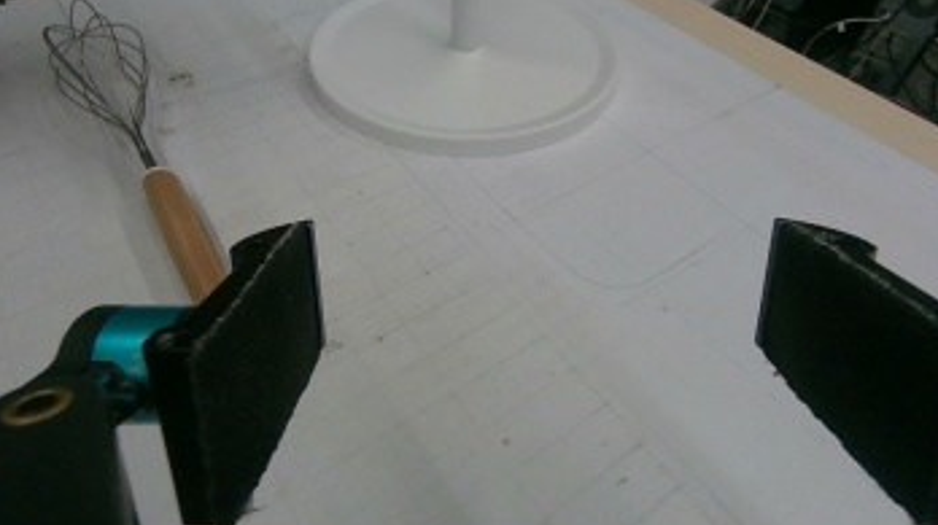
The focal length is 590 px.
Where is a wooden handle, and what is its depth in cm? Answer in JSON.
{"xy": [187, 238], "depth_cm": 25.8}
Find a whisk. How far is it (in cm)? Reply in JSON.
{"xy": [101, 65], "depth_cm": 38.6}
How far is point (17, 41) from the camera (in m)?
0.40
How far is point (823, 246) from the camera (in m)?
0.09
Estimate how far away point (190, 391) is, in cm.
6.3
